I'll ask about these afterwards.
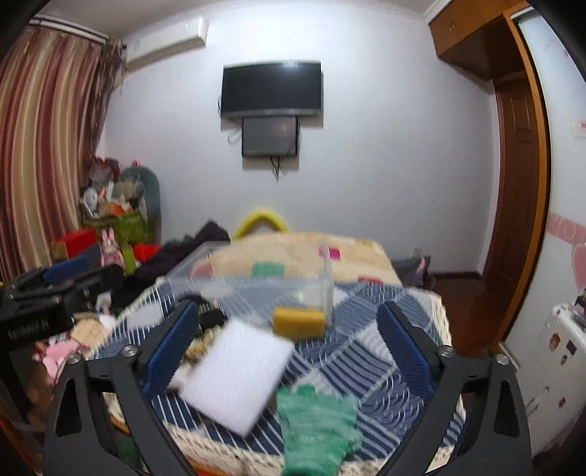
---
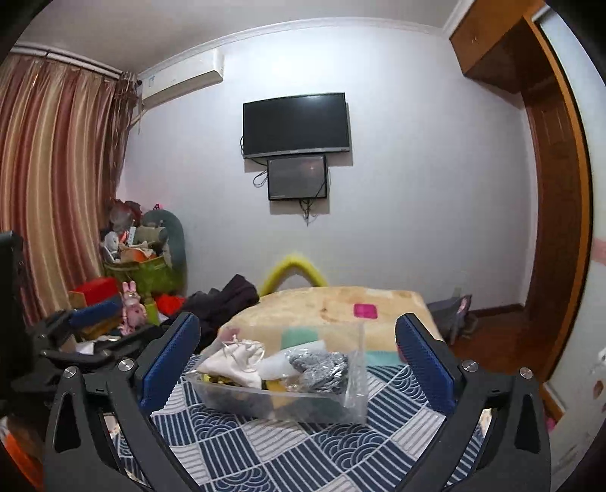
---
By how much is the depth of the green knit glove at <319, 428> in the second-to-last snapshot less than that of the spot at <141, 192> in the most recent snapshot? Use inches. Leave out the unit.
63.8
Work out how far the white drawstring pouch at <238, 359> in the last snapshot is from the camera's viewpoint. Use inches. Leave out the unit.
11.5
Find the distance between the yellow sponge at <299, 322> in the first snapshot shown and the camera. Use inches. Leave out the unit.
10.8
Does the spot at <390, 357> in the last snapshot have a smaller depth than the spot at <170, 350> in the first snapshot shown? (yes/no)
No.
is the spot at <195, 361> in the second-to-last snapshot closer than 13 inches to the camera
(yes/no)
Yes.
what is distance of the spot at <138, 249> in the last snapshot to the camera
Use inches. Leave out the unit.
53.9
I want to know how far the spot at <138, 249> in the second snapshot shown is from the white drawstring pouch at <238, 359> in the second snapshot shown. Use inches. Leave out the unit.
58.8
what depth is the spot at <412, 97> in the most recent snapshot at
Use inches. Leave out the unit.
50.3
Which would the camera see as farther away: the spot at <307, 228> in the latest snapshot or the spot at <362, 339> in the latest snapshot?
spot at <307, 228> in the latest snapshot
